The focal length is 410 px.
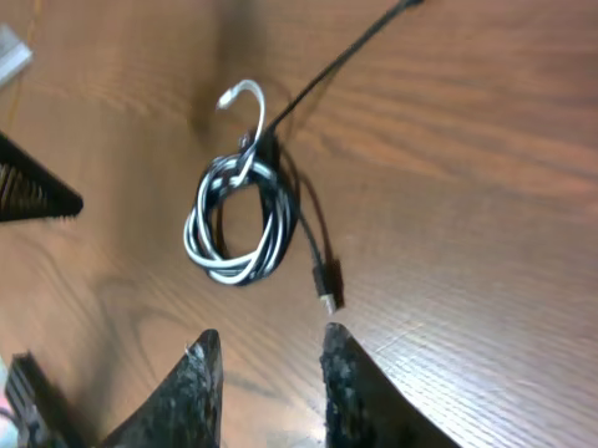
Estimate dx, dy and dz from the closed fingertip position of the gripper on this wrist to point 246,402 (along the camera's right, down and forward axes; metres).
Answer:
(-0.033, 0.106, 0.221)

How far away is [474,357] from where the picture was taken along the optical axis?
22.8 centimetres

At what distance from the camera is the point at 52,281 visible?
54.8cm

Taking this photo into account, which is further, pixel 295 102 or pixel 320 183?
pixel 295 102

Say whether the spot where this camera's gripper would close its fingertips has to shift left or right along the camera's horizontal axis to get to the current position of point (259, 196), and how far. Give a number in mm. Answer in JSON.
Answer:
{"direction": "left", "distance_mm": 24}

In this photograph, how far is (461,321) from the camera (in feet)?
0.765

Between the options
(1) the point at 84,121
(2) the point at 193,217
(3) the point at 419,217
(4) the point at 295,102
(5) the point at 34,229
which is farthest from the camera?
(5) the point at 34,229

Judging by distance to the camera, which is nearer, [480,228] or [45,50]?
[480,228]

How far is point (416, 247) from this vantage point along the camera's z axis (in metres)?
0.253

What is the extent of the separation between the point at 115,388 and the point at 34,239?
0.325m

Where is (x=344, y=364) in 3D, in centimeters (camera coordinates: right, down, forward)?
(0.9, 2.8, 8.1)

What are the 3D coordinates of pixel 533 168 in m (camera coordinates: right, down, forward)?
(0.123, -0.029, 0.223)

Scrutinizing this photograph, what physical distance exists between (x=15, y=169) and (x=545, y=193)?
1.037ft

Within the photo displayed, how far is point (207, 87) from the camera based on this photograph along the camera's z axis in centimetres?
39.3

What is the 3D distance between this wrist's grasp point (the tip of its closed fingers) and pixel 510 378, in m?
0.175

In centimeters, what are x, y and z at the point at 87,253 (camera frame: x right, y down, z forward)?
(-27.2, 3.8, 49.8)

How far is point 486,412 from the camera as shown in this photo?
0.724ft

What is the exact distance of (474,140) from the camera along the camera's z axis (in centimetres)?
24.2

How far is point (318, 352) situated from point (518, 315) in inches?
4.99

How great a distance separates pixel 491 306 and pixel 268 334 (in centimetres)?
15.8

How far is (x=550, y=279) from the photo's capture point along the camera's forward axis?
0.697 ft

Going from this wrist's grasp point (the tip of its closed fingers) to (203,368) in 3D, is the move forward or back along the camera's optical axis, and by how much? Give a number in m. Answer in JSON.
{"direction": "back", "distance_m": 0.019}

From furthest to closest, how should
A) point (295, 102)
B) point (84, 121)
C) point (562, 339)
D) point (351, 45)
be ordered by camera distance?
1. point (84, 121)
2. point (295, 102)
3. point (351, 45)
4. point (562, 339)

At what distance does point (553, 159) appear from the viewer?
0.218 metres

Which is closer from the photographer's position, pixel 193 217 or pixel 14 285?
pixel 193 217

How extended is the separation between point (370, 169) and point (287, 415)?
0.605 feet

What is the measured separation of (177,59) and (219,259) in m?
0.241
